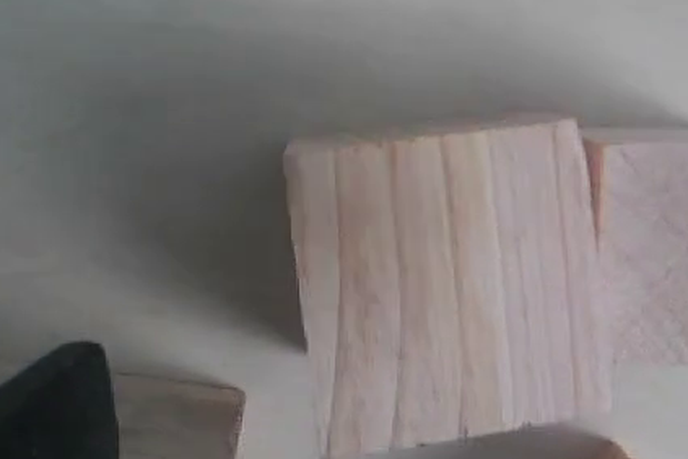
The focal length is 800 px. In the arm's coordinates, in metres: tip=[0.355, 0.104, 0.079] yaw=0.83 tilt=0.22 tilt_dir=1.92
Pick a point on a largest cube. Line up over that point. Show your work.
Largest cube: pixel (443, 241)
Going straight down, the gripper lands at: (385, 310)
Offset right in the image ≈ 0.011 m
Offset up in the image ≈ 0.014 m
Image right, in the arm's axes = (cos(yaw), sin(yaw)) = (cos(0.83), sin(0.83)) = (0.675, 0.738)
Image up, in the arm's axes = (-sin(yaw), cos(yaw)) = (-0.738, 0.675)
Move = offset right · image right + offset up · image up = 0.011 · (0.675, 0.738) + 0.014 · (-0.738, 0.675) = (-0.003, 0.018) m
Goal = tip + move = (0.355, 0.104) + (-0.003, 0.018) = (0.352, 0.122) m
Length of the move = √((-0.003)² + 0.018²) = 0.018 m
Lined up before moving (within 0.02 m)? 0.018 < 0.02, so yes
